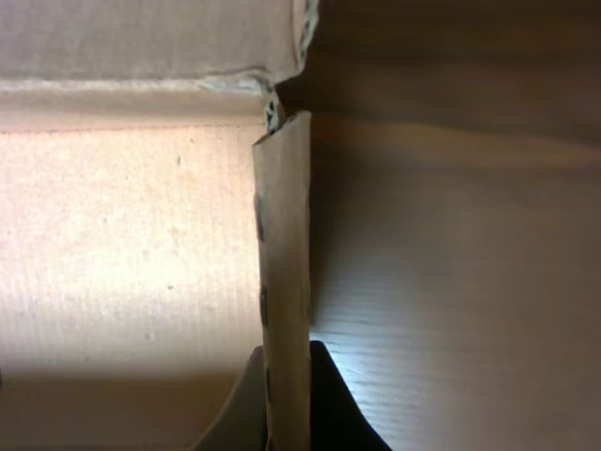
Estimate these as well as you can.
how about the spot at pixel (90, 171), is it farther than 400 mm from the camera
no
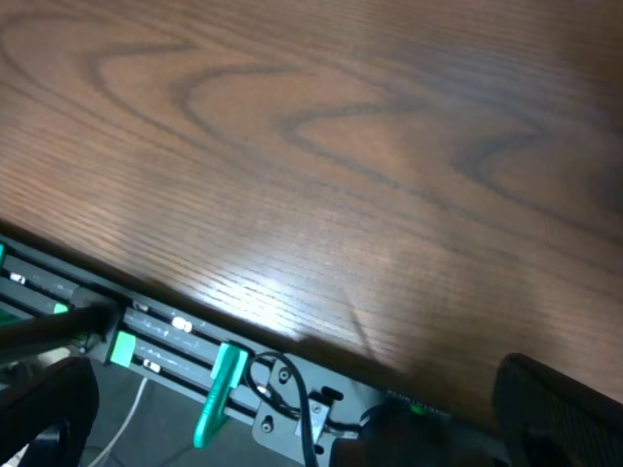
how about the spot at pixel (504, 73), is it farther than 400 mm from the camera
no
